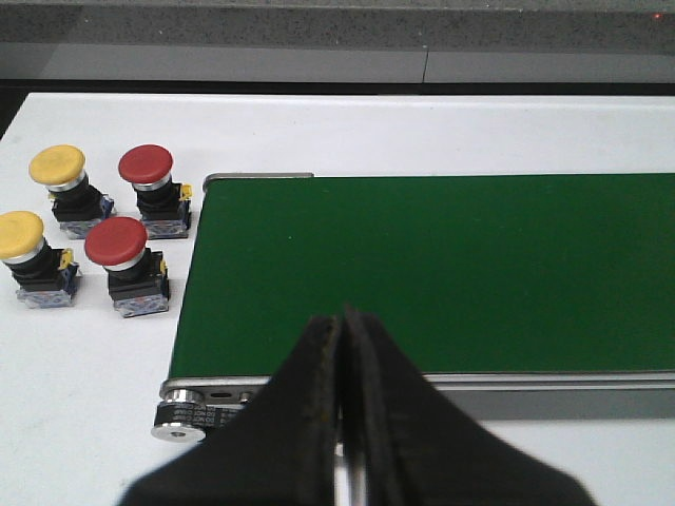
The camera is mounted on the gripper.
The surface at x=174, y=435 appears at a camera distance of 274 mm.
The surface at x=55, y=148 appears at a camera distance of 380 mm.
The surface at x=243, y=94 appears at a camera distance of 541 mm.
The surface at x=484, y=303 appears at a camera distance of 308 mm.
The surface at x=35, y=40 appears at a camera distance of 503 mm.
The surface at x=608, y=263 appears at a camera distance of 326 mm.
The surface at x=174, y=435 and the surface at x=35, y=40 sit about 424 mm from each other.
